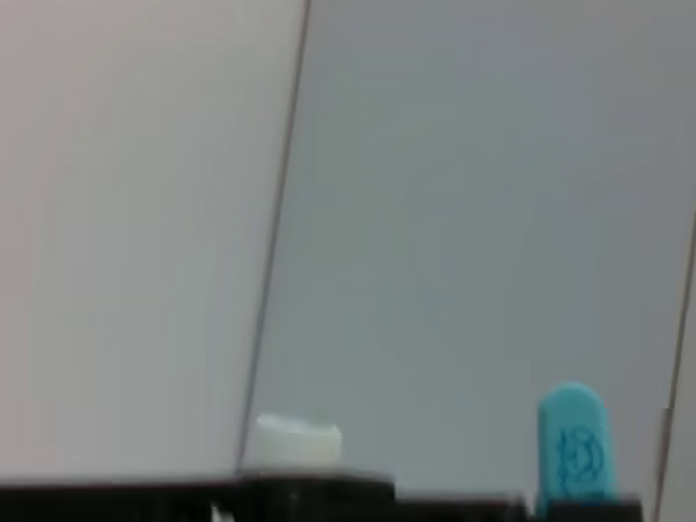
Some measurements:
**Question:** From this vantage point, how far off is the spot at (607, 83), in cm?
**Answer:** Depth: 58 cm.

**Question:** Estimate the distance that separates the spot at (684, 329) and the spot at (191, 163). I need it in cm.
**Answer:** I get 44 cm.

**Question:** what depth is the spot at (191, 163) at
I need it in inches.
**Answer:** That's 31 in.

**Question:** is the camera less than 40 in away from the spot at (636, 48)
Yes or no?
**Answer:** Yes.

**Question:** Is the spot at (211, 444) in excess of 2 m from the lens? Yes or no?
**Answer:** No.

